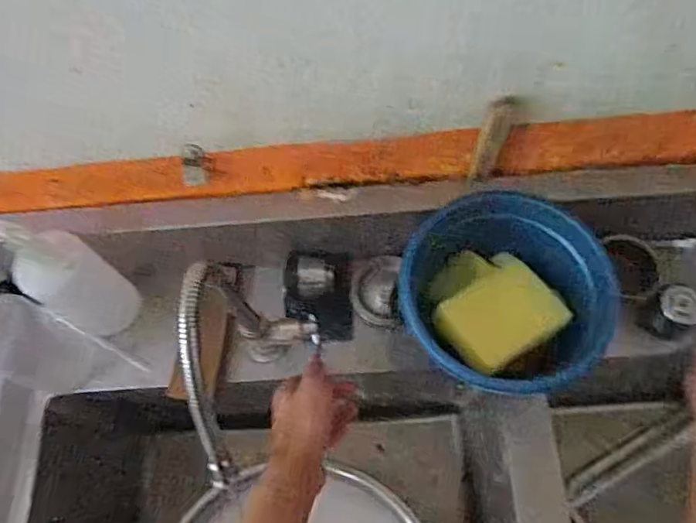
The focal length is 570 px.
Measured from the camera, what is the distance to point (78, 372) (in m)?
0.621

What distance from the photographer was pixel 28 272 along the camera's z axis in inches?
21.31

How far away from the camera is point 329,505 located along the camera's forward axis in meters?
0.901

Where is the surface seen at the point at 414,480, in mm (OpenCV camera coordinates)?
(99, 327, 845)

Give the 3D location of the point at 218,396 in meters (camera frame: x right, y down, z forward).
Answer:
(-0.142, 0.148, 0.621)

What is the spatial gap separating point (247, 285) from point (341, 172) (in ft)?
0.612

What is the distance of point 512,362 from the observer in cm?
51.4

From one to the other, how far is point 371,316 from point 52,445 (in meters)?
0.370

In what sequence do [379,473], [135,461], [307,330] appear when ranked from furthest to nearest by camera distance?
1. [379,473]
2. [135,461]
3. [307,330]

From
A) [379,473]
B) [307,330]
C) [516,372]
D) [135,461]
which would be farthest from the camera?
[379,473]

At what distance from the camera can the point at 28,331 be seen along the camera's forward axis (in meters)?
0.581

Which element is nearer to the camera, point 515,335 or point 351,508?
point 515,335

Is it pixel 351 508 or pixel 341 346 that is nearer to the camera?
pixel 341 346

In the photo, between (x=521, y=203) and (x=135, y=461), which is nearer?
(x=521, y=203)

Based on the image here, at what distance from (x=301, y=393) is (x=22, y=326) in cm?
30.2

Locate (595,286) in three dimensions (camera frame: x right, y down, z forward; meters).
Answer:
(0.233, 0.024, 0.531)

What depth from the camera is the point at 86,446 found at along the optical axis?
62.4 cm

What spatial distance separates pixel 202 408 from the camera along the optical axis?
39.0cm

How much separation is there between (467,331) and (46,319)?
431 millimetres

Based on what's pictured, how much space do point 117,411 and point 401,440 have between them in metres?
0.423

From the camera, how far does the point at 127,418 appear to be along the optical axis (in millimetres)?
655

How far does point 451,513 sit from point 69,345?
566 millimetres

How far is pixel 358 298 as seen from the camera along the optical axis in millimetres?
648
